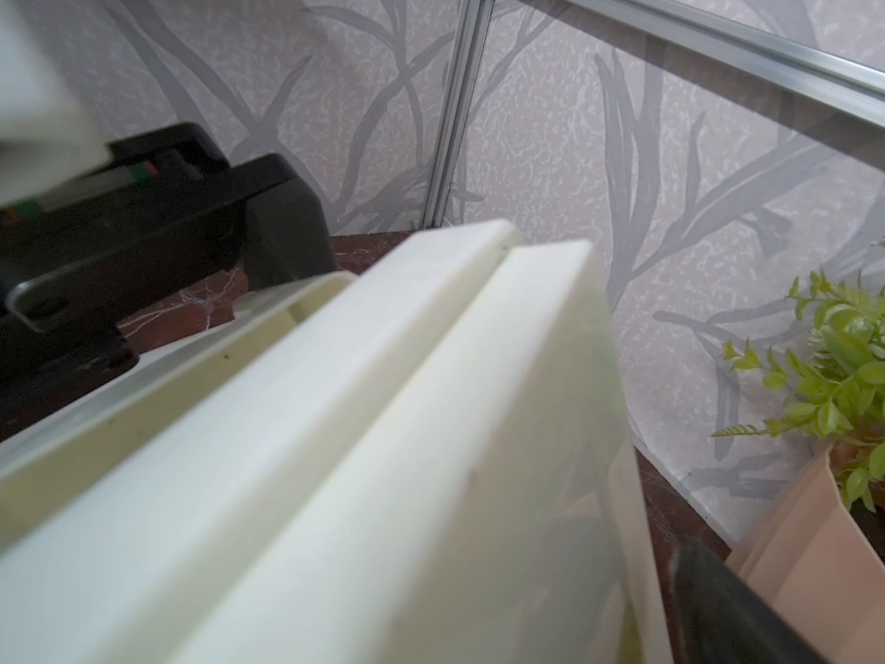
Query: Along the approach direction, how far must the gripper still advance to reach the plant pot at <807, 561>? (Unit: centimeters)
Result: The along-axis distance from the fingertips to the plant pot at <807, 561> works out to 12.4cm.
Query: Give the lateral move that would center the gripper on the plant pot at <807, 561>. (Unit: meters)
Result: The side offset from the fingertips to the plant pot at <807, 561> works out to 0.214m to the right.
